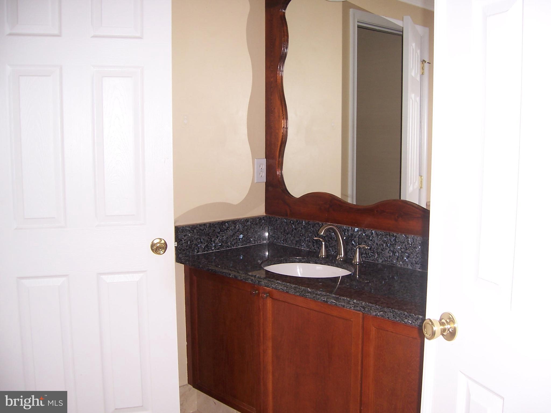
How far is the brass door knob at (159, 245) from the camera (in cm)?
218.2
